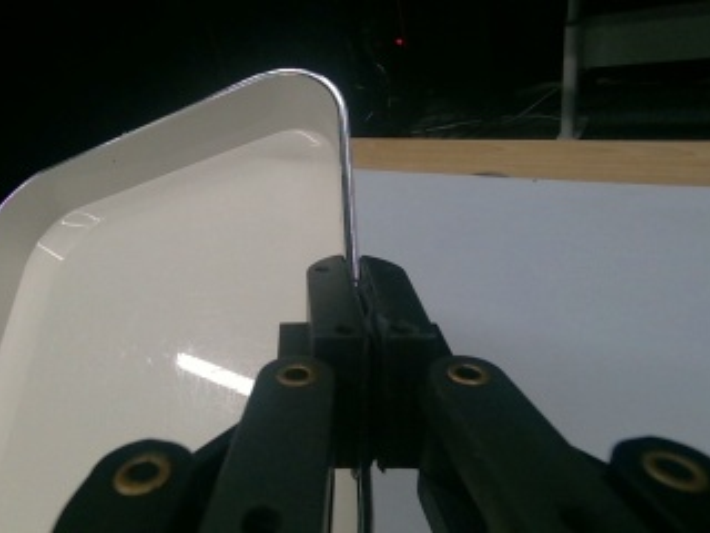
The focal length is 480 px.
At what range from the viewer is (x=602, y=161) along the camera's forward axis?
410 millimetres

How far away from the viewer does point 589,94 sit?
170.9 cm

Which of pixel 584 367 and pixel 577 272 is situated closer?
pixel 584 367

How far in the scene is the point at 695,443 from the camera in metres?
0.209

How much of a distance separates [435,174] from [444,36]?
1.552m

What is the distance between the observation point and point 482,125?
1.834m

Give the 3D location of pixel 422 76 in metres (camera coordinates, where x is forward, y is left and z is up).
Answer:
(1.903, -0.259, 0.738)

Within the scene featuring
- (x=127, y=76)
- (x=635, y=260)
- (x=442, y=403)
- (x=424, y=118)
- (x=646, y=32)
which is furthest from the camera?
(x=424, y=118)

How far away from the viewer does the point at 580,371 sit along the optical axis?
24.4 cm

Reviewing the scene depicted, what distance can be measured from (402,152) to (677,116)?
149.4 cm

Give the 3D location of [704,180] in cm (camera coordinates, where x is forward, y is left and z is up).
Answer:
(36.4, -24.6, 6.1)

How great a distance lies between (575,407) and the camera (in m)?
0.231

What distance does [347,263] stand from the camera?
0.112 metres

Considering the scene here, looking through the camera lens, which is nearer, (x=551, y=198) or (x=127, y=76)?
(x=551, y=198)

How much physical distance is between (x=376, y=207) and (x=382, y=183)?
38mm

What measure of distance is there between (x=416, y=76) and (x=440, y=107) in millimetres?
155

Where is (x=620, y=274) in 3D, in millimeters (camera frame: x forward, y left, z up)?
(289, -150, -4)

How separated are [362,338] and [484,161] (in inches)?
15.85

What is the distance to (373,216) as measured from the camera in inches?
15.27

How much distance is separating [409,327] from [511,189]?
12.67 inches

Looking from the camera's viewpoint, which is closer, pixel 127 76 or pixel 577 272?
pixel 577 272

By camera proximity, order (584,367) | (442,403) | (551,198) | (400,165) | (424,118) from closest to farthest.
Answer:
(442,403)
(584,367)
(551,198)
(400,165)
(424,118)

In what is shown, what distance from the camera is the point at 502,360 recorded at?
25.8cm
